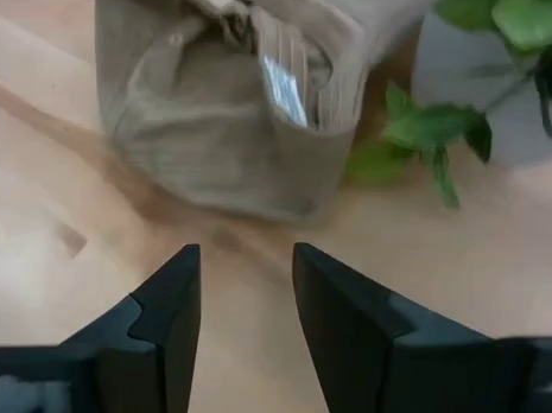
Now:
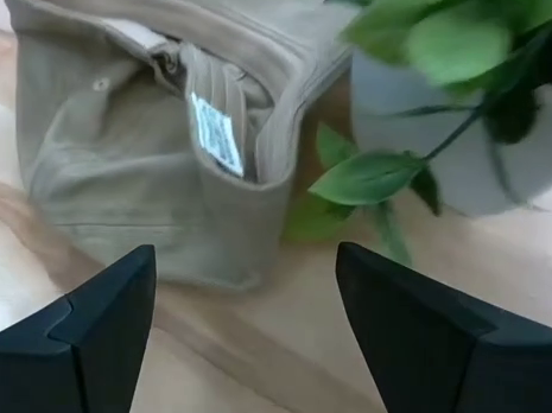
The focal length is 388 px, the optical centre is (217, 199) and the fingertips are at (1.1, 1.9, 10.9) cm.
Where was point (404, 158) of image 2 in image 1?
[467, 109]
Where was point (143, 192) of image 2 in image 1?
[218, 137]
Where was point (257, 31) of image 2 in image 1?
out of view
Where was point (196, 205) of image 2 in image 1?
[265, 149]
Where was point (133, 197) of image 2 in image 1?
[209, 140]
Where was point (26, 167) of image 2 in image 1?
[109, 113]
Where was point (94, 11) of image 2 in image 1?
out of view
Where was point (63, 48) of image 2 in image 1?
[139, 3]
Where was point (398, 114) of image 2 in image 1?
[460, 70]
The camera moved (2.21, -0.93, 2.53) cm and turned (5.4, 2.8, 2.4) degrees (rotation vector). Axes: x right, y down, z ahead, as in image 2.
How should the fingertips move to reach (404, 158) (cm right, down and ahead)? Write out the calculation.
Match in image 1: (467, 109)
Lens distortion: small, but the shift is too small to rely on once the turn is undone
Depth ~ 11.3 cm
Right of the camera = (x - centre x) * depth / focal length = (404 - 217) * 11.3 / 388 = 5.4 cm
Down from the camera = (y - centre y) * depth / focal length = (158 - 199) * 11.3 / 388 = -1.2 cm
From the fingertips = (right, down, depth) - fingertips = (5.4, -1.2, 11.3) - (1.1, 1.9, 10.9) = (4.3, -3.1, 0.4) cm
If I closed now, would that point be between the fingertips? no
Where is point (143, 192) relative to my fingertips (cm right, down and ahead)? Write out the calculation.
Match in image 1: (218, 137)
Lens distortion: small
Without the rotation = (218, 137) rotated by (-5.4, -2.8, -2.4) degrees = (197, 174)
Disparity in x = 197 - 143 = 54 px
Pixels from centre = 197 - 217 = -20 px
Depth = (focal length * move right - pixels from centre * move ahead) / disparity = (388 * 2.21 - (-20) * 2.53) / 54 = (857.48 - (-50.6)) / 54 = 908.08 / 54 = 16.8 cm
Right of the camera = (x - centre x) * depth / focal length = (143 - 217) * 16.8 / 388 = -3.2 cm
Down from the camera = (y - centre y) * depth / focal length = (192 - 199) * 16.8 / 388 = -0.3 cm
From the fingertips = (right, down, depth) - fingertips = (-3.2, -0.3, 16.8) - (1.1, 1.9, 10.9) = (-4.3, -2.2, 5.9) cm
If I closed now, would that point be between the fingertips? no
